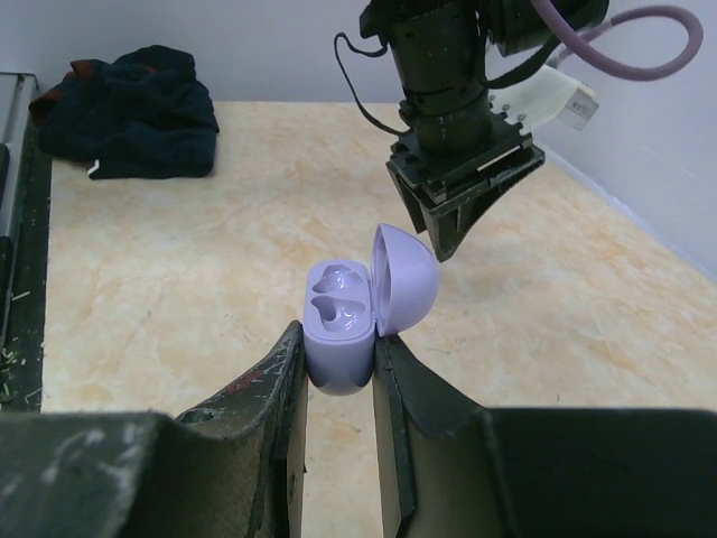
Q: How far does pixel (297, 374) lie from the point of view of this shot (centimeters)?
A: 10.8 centimetres
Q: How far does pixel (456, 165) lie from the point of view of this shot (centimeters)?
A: 31.4 centimetres
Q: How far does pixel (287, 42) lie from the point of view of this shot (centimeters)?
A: 69.4 centimetres
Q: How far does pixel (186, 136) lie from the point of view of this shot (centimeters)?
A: 49.4 centimetres
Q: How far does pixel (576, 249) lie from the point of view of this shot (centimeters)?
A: 53.9 centimetres
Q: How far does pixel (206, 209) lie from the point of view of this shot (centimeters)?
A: 45.6 centimetres
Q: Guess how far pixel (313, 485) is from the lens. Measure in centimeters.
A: 27.1 centimetres
